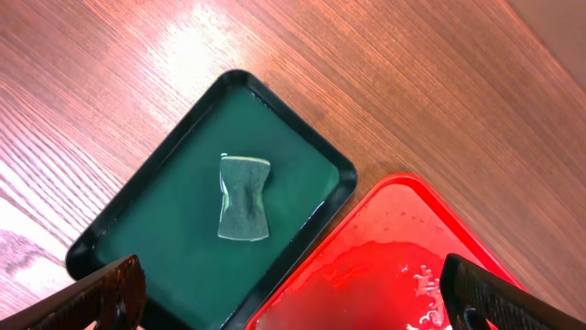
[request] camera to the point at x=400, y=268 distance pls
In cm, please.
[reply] ~37.4 cm
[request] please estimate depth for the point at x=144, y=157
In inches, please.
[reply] ~13.0 in
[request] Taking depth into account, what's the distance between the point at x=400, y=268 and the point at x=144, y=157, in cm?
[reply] ~33.5 cm
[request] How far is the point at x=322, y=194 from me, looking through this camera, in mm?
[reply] ~357 mm
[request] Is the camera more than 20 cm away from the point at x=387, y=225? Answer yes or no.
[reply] yes
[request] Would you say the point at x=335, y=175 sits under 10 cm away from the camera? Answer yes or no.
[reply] no
